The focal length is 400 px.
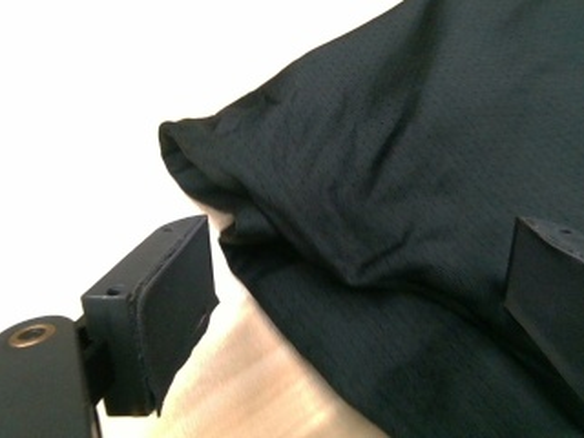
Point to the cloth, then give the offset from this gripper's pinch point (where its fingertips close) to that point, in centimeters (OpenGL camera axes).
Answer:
[451, 137], offset (3.4, 3.5, -1.6)

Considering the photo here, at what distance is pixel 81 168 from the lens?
15.3 cm

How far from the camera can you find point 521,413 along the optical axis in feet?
0.286

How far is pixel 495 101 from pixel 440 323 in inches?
3.34

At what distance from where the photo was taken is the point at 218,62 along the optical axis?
6.69 inches

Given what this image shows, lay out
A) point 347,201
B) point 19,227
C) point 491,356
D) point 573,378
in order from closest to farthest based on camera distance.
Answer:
point 573,378, point 491,356, point 347,201, point 19,227

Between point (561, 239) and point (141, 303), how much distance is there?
0.269 feet

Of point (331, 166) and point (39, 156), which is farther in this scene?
point (39, 156)

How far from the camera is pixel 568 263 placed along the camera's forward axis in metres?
0.072

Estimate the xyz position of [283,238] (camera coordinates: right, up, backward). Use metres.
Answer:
(-0.002, -0.006, -0.117)

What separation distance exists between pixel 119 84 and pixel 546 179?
165 mm

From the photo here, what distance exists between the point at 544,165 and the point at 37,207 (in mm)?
174

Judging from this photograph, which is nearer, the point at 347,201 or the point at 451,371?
the point at 451,371

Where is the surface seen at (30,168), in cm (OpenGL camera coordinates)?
(-9.7, 1.9, -15.5)

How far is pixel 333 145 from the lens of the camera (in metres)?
0.130

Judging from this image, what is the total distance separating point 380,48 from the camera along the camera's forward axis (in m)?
0.148

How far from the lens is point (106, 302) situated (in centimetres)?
6.6

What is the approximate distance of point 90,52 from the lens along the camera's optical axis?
178 mm
